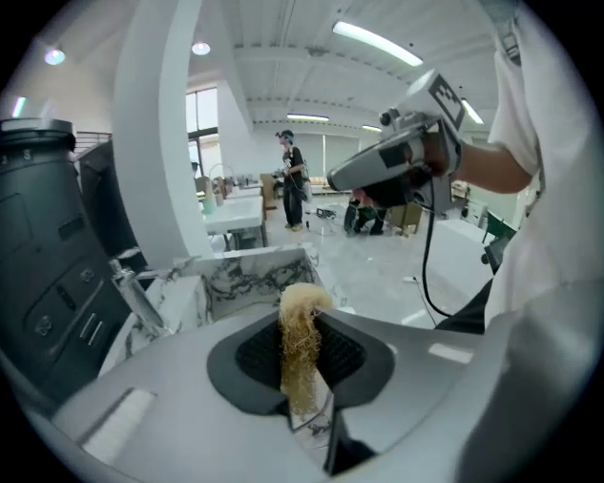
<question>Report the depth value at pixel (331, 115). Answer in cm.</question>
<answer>311.0 centimeters</answer>
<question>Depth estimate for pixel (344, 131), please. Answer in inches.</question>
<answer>168.6 inches</answer>
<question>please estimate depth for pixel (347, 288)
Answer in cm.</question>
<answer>139.5 centimeters</answer>
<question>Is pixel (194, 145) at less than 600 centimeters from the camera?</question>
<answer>yes</answer>
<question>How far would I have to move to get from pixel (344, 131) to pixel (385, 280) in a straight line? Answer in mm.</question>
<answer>5245 millimeters</answer>
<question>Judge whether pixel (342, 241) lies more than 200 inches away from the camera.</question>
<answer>no</answer>
